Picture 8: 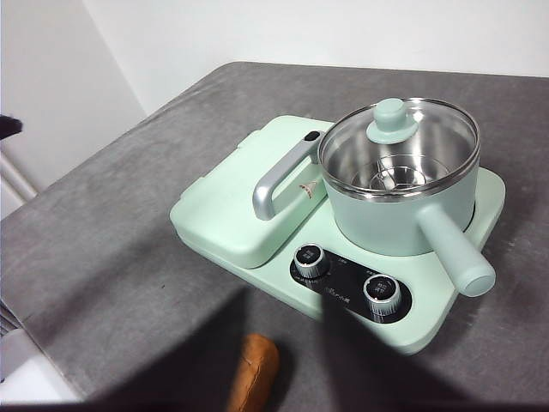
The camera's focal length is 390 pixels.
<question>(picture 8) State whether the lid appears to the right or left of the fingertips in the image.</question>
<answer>right</answer>
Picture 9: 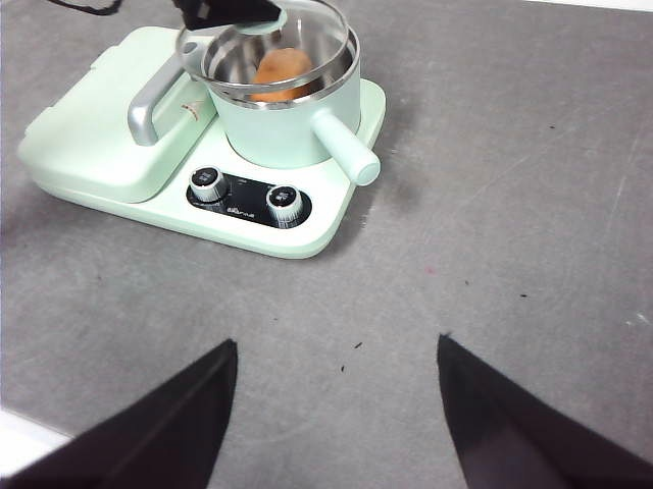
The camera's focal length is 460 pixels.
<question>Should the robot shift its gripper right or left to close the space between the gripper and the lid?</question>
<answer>left</answer>
